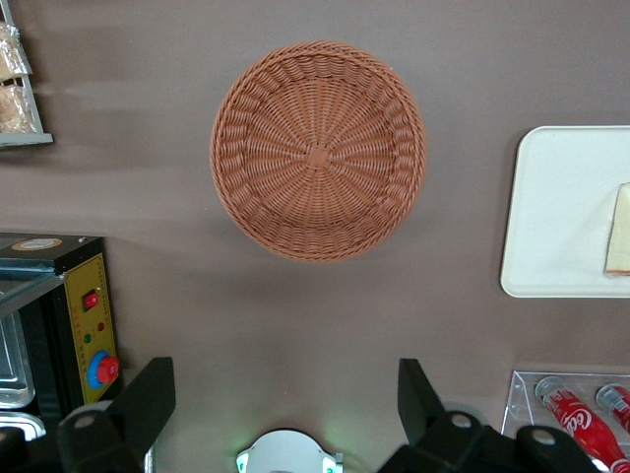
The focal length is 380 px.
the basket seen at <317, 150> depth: 55.2 cm
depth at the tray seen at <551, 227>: 58.7 cm
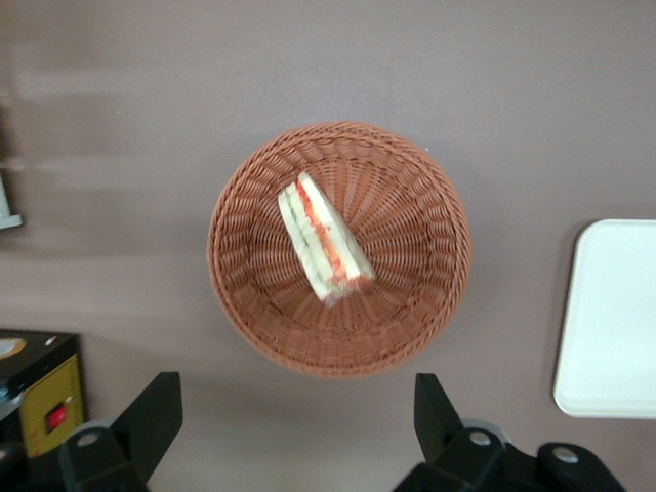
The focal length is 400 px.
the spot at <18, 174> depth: 48.9 cm
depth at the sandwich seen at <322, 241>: 39.2 cm
